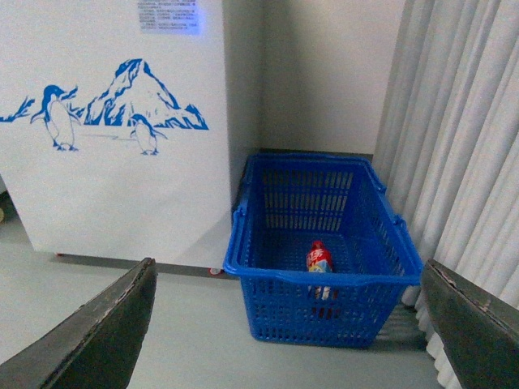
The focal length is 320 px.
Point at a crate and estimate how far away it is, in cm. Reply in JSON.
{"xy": [276, 311], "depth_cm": 64.0}
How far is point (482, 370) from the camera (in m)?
0.077
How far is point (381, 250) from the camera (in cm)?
69.8
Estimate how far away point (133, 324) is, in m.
0.085
